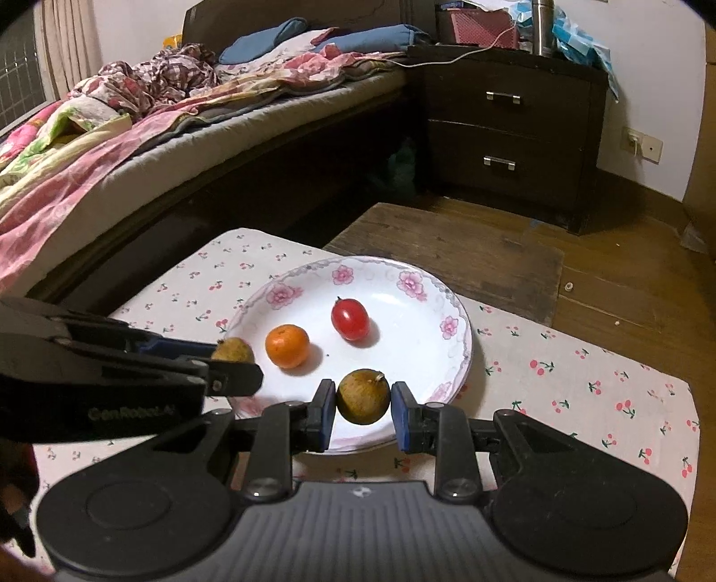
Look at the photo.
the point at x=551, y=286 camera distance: 31.7 cm
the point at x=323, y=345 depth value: 26.8 cm
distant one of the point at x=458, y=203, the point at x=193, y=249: the point at x=458, y=203
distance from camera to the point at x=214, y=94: 45.7 cm
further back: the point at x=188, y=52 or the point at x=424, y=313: the point at x=188, y=52
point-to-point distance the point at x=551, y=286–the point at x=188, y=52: 142.2 cm
